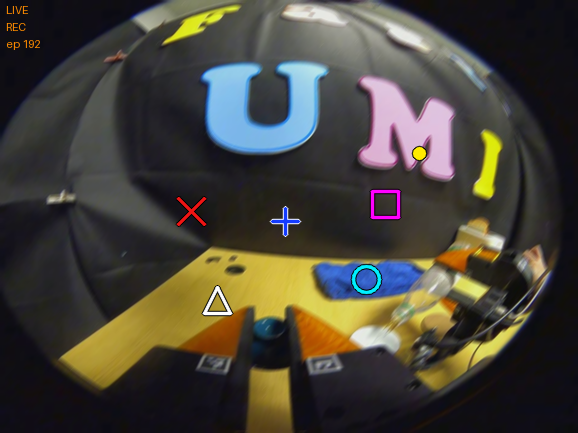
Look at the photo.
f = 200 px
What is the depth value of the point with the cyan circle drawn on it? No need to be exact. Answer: 0.42 m
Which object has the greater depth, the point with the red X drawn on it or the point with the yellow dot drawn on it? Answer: the point with the red X drawn on it
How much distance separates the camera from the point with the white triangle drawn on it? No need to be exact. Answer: 0.33 m
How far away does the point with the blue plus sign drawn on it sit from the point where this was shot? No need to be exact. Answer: 0.52 m
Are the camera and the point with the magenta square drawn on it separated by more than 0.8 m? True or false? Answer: false
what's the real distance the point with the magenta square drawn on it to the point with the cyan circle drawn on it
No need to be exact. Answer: 0.23 m
